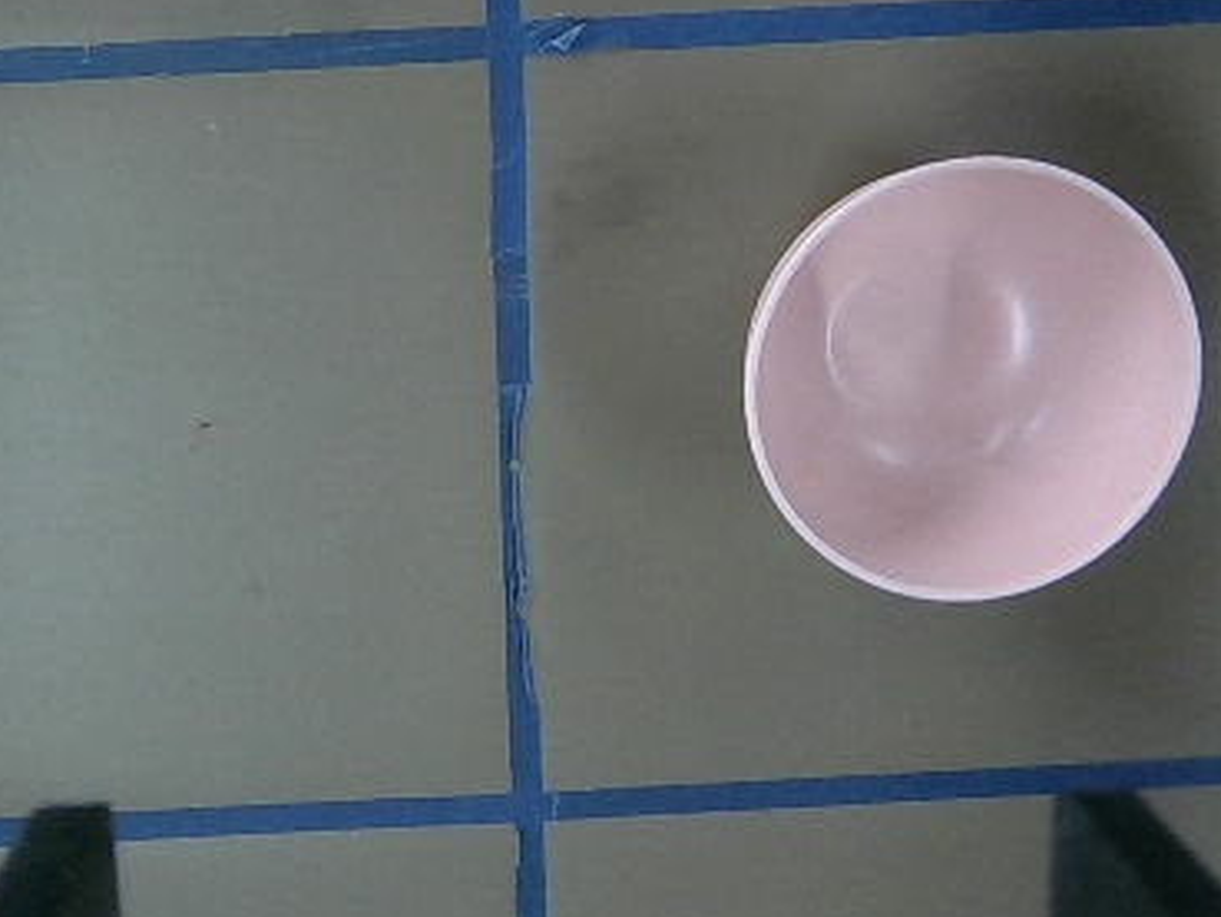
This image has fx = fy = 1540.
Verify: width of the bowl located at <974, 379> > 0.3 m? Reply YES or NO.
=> NO
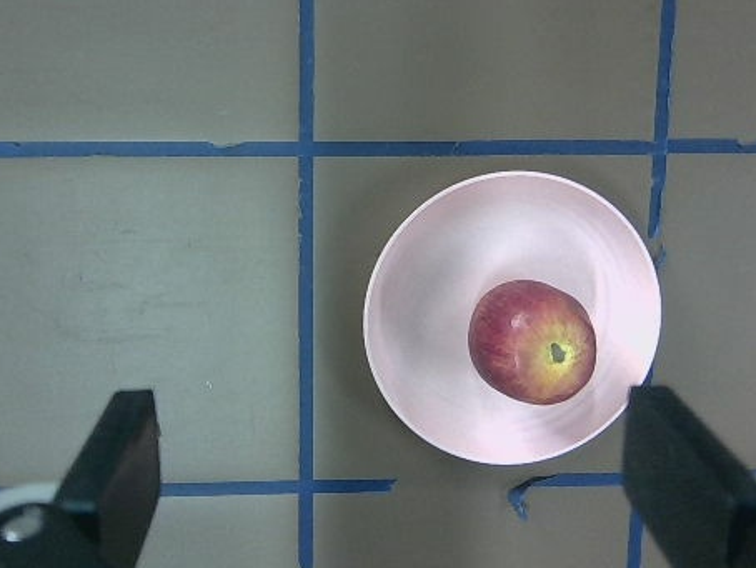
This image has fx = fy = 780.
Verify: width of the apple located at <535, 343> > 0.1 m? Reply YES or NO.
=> NO
